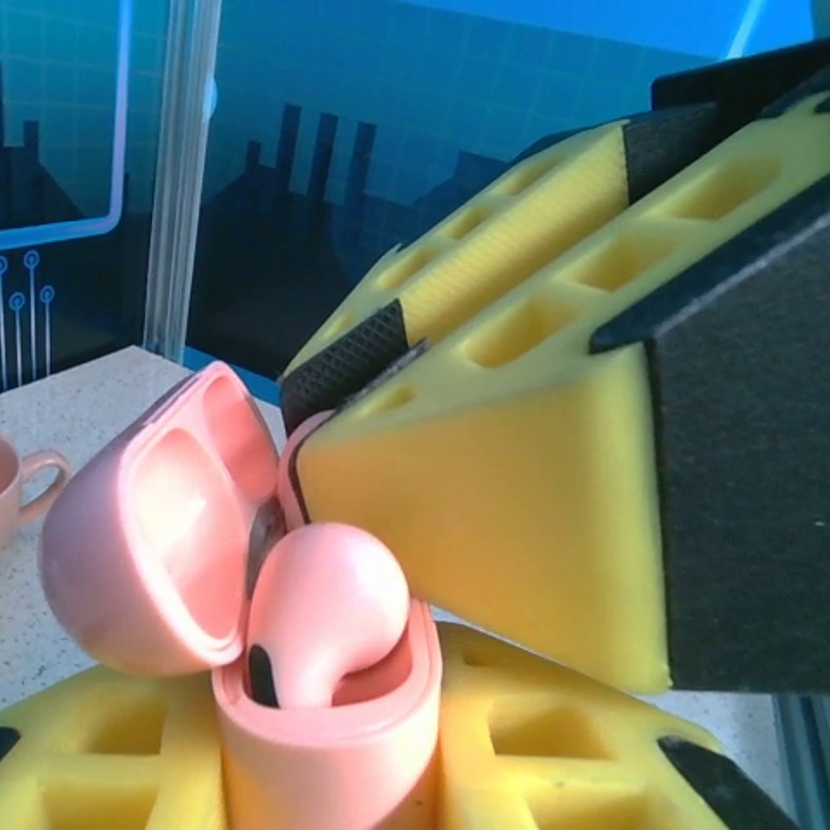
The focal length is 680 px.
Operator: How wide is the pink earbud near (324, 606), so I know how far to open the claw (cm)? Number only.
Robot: 1.4
